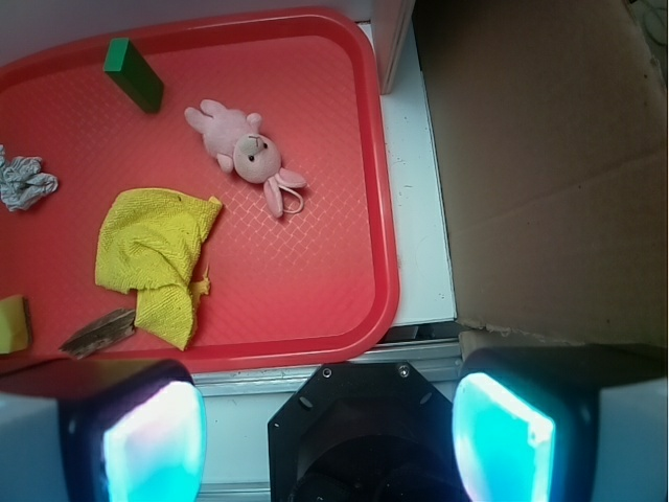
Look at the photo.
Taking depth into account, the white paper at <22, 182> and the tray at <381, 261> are 316 mm apart.
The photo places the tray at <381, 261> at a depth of 291 mm.
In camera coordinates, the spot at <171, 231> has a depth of 285 mm.
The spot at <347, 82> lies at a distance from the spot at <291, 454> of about 319 mm.
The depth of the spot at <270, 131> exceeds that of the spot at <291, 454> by 47 mm.
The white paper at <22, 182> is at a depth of 277 mm.
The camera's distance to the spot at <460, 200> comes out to 268 mm.
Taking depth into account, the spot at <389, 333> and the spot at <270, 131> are 207 mm apart.
